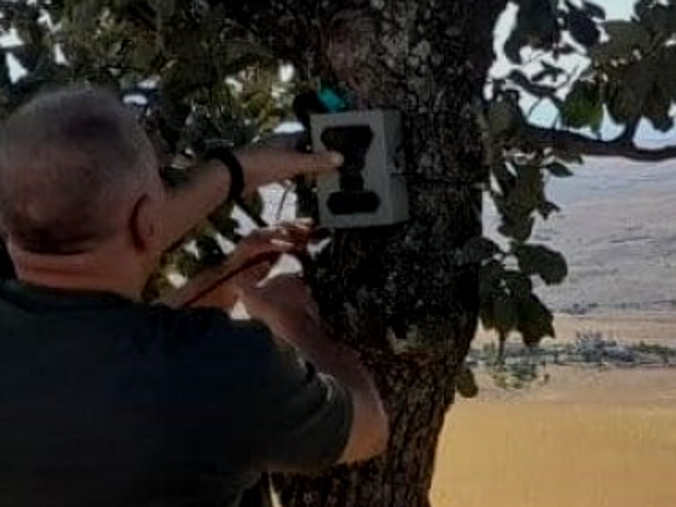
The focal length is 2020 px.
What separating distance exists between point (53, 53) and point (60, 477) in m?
1.10

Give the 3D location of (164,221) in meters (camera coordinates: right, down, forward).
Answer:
(-0.24, -0.04, 2.82)

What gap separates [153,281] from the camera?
11.8 feet

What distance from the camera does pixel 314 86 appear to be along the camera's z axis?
11.6 ft

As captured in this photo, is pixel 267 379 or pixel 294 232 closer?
pixel 267 379

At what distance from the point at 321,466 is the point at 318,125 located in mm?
715

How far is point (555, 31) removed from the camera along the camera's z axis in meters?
3.36

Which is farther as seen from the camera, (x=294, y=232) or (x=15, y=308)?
(x=294, y=232)

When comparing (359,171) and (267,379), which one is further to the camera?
(359,171)

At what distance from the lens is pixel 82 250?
2.69 metres

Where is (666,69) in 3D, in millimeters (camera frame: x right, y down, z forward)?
(485, -273, 2980)

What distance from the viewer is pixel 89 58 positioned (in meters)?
3.32

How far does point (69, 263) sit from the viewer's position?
8.86 feet

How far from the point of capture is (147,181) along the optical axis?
2.73m

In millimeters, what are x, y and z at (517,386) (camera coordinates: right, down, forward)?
(336, 249, 3768)

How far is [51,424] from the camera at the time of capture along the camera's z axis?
2.60 m

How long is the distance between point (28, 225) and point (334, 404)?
1.53ft

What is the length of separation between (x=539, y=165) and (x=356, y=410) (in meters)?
0.55

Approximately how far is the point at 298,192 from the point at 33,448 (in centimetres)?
101

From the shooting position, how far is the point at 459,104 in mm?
3424

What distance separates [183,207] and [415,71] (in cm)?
66
